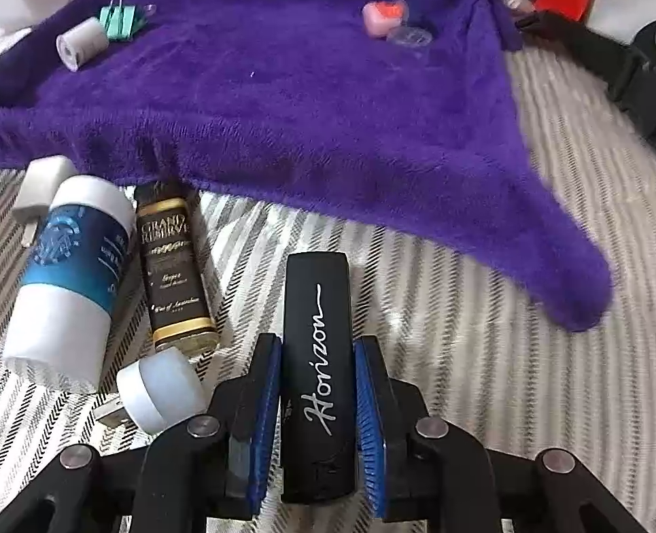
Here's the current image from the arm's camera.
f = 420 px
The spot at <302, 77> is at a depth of 21.7 cm.
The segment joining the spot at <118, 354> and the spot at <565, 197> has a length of 20.6 cm.
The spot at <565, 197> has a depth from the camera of 17.8 cm.
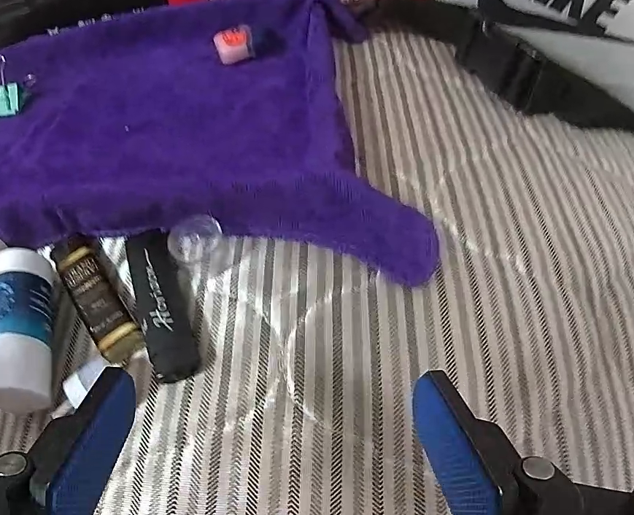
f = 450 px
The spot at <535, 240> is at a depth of 21.4 cm.
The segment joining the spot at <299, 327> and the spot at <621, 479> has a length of 16.4 cm.
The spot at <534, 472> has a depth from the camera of 7.1 cm.
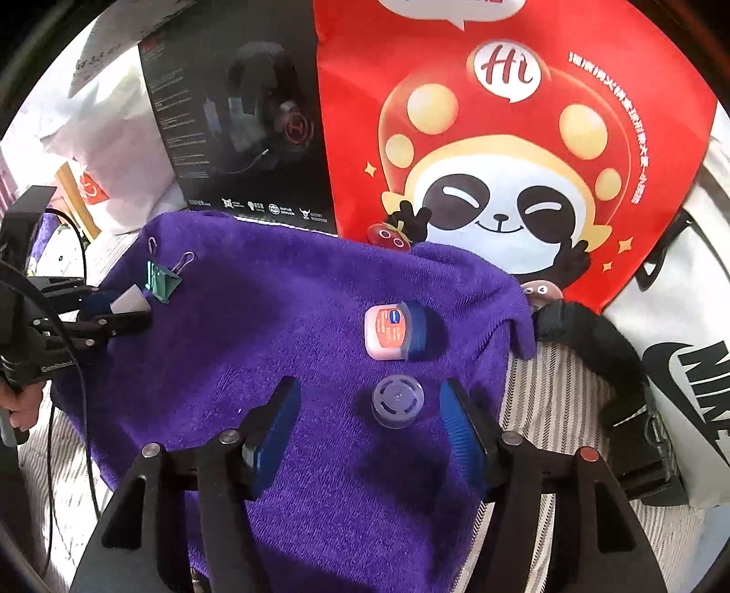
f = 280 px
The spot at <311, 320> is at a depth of 18.3 cm.
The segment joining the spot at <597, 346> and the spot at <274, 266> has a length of 24.7 cm.
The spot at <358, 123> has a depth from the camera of 13.5 cm.
